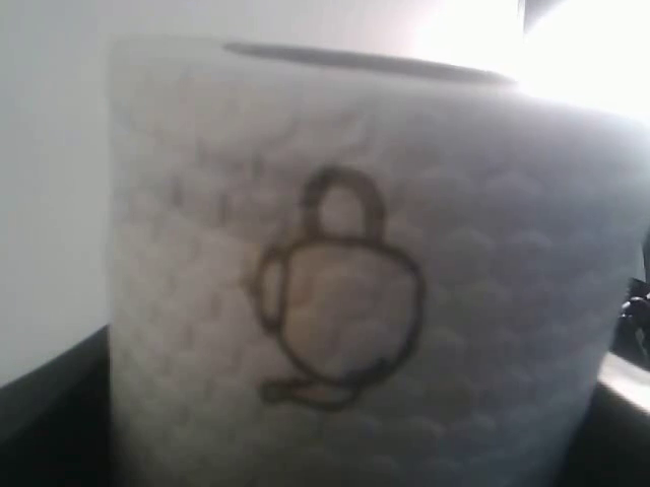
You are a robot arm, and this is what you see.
Question: Work out how far the spot at (87,287) is from the camera's viewpoint. [meters]
Answer: Its depth is about 0.462 m.

Question: Please report the distance between the lens and the spot at (45,345). [meters]
Answer: Approximately 0.460 m.

Question: Give the depth of the spot at (63,90) relative to the camera. [meters]
Answer: Approximately 0.423 m.

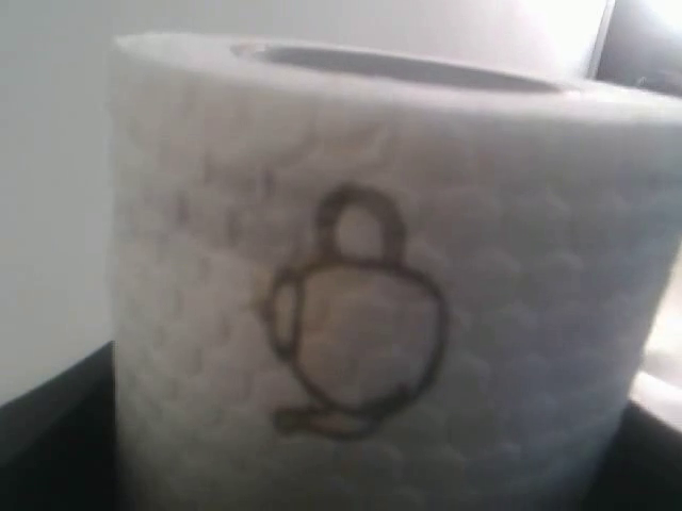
Question: Work out how far the spot at (96,320) is from the camera's viewpoint. [meters]
Answer: Its depth is about 0.497 m.

Question: Please report the distance between the lens and the spot at (88,251). [meters]
Answer: Approximately 0.468 m.

Question: Give the depth of the spot at (17,151) relative to the camera. [meters]
Answer: Approximately 0.405 m.

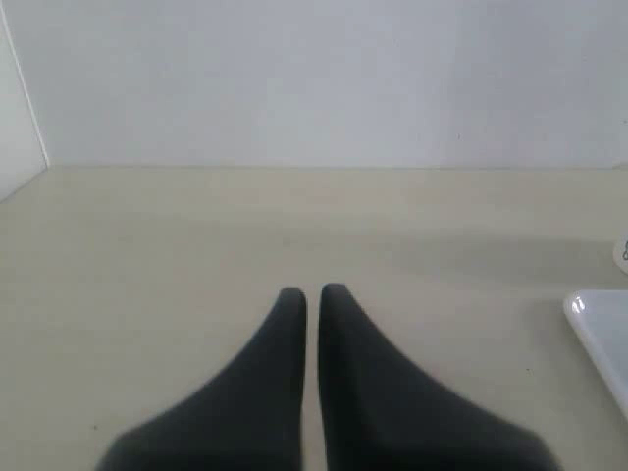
Question: Work out how far the spot at (346,224) is from the camera's viewpoint. [meters]
Answer: Its depth is about 0.551 m.

Question: Please report the distance between the lens and the spot at (140,91). [meters]
Answer: Approximately 0.654 m.

Question: Give the depth of the spot at (452,354) relative to the camera. [meters]
Answer: Approximately 0.372 m.

